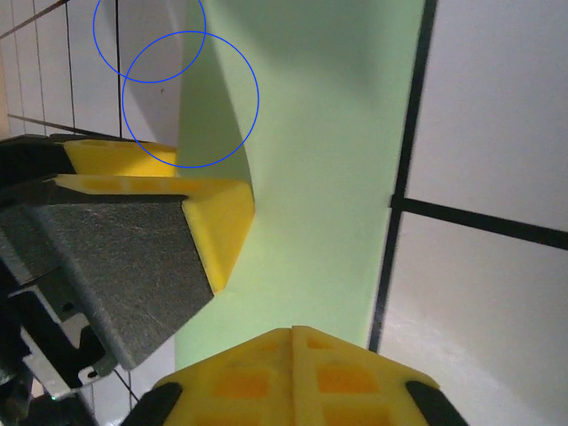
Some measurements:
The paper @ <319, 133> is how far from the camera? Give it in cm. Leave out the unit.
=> 12
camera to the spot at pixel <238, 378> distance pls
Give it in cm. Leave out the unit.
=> 7
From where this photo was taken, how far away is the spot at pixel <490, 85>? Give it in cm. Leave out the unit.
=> 8
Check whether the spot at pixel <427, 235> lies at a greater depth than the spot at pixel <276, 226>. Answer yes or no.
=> No.
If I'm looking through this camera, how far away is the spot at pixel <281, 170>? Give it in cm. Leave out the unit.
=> 13
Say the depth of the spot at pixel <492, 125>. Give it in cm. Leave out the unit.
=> 8
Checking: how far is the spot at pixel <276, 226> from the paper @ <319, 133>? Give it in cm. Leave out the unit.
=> 4
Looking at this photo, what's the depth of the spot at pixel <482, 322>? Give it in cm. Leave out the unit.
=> 9
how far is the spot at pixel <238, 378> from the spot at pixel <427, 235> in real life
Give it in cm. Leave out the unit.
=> 6
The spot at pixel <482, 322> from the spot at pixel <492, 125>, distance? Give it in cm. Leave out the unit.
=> 5
